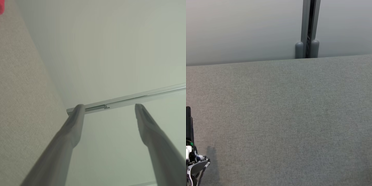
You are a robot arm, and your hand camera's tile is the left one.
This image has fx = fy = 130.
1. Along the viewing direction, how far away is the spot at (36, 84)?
Looks like 311 millimetres.
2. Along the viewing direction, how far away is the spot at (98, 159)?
Looks like 987 millimetres.
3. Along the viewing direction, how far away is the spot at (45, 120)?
Looks like 303 millimetres.
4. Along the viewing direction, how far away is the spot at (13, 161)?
Looks like 194 millimetres.
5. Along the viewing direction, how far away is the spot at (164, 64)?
Looks like 632 millimetres.
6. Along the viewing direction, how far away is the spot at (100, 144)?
Looks like 915 millimetres.
